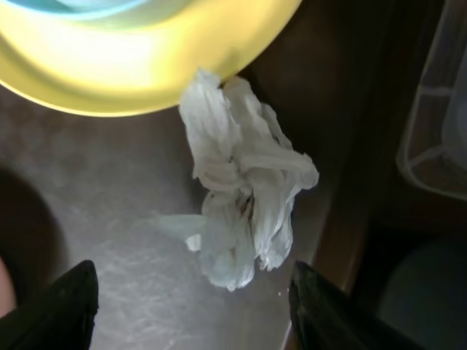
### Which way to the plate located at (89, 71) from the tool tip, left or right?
Left

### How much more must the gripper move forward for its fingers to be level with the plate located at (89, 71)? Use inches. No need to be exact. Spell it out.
Four inches

